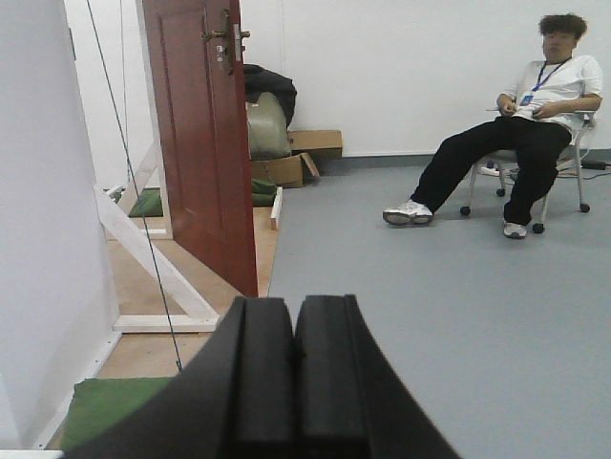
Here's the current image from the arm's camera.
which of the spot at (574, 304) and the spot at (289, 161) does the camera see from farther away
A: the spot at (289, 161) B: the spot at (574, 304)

A

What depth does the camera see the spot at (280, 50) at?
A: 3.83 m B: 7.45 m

A

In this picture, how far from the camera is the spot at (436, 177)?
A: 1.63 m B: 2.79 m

B

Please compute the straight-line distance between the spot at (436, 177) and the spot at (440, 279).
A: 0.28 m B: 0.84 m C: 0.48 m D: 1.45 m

B

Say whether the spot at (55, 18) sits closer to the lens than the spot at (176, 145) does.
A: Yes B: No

A

